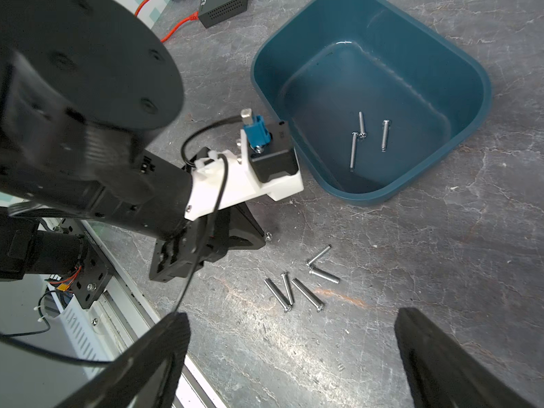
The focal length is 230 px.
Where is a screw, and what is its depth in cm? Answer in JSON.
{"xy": [298, 284], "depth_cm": 25.9}
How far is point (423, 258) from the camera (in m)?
0.226
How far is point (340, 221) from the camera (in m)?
0.266
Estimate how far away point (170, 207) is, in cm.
17.4
